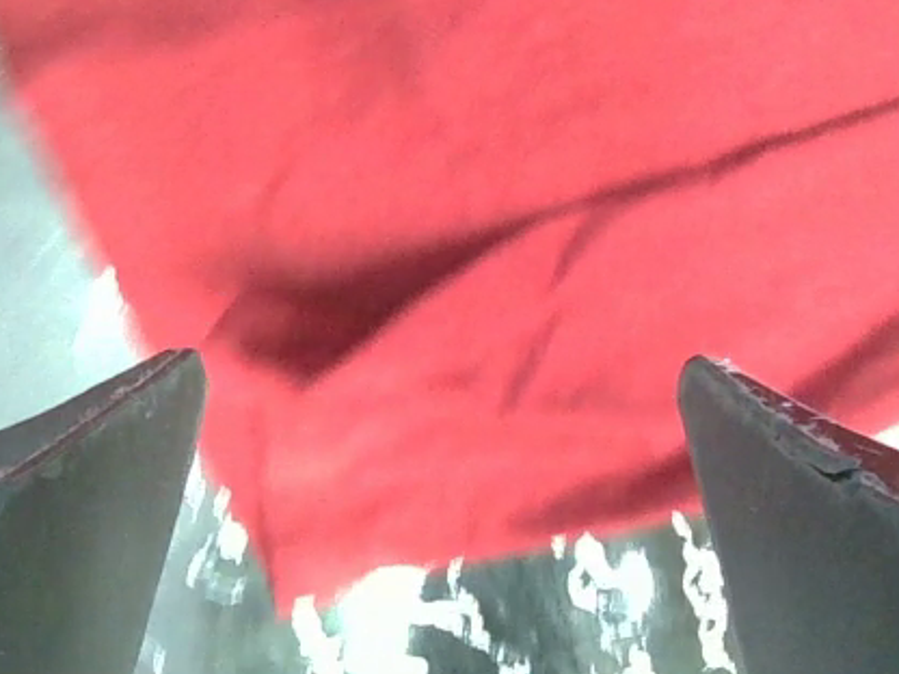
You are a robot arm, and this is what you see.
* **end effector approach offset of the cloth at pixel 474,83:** 4.4 in
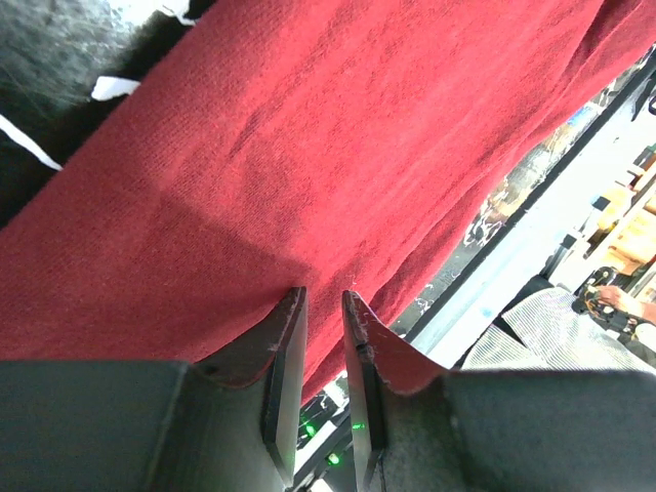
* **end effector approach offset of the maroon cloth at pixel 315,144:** 0.4 in
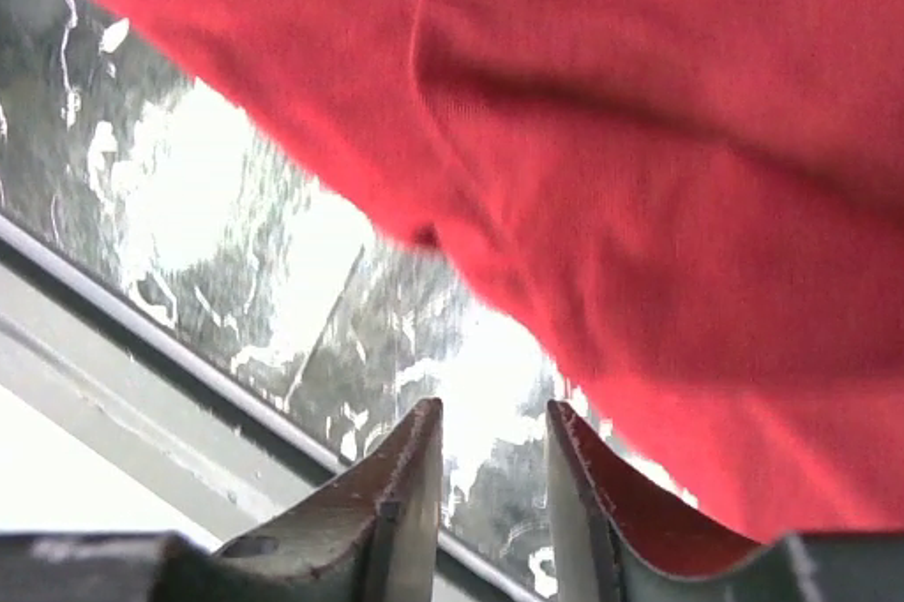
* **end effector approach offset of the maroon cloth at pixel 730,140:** 1.6 in
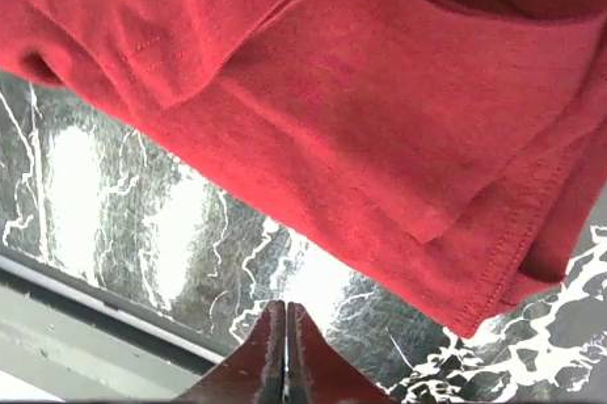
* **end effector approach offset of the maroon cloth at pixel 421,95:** 2.6 in
